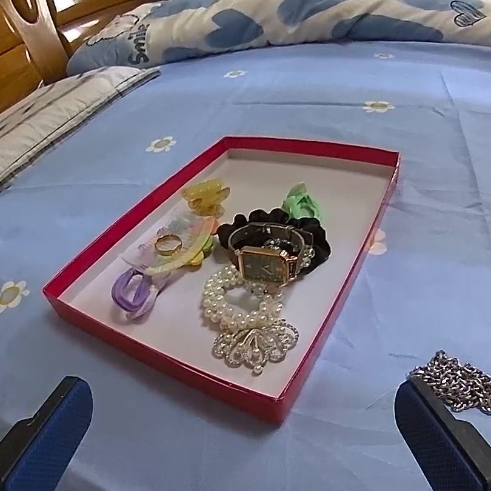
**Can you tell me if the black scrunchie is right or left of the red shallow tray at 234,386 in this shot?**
right

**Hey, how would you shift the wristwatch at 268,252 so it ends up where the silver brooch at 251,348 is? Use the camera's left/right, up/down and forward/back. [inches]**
0.4 left, 2.3 down and 0.2 back

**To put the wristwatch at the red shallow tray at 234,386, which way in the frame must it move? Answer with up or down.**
down

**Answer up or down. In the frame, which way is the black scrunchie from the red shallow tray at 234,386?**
up

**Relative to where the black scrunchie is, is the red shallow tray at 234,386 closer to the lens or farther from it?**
closer

